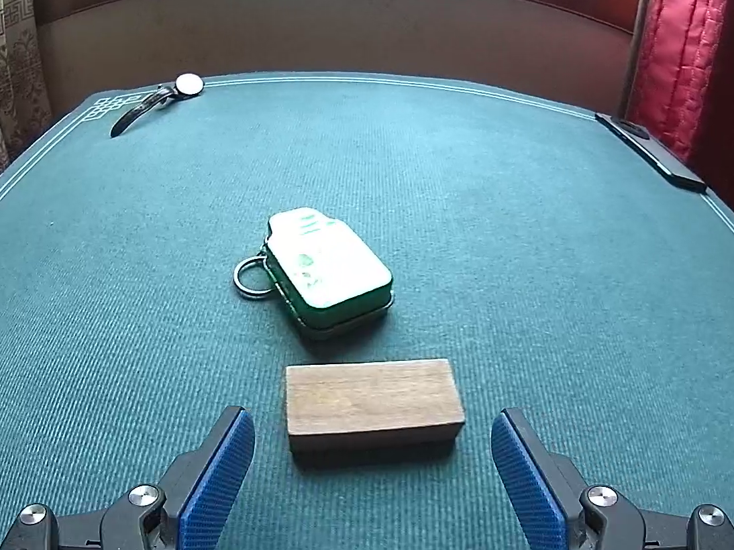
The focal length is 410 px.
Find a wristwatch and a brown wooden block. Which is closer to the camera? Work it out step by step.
Wristwatch: pixel (162, 99), depth ~ 33.2 cm
Brown wooden block: pixel (372, 406), depth ~ 13.5 cm
Depths: 13.5 < 33.2
Closer: brown wooden block
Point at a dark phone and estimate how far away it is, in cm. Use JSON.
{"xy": [647, 149], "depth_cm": 36.9}
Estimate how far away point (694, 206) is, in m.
0.314
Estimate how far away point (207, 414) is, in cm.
14.2
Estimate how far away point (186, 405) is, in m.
0.143
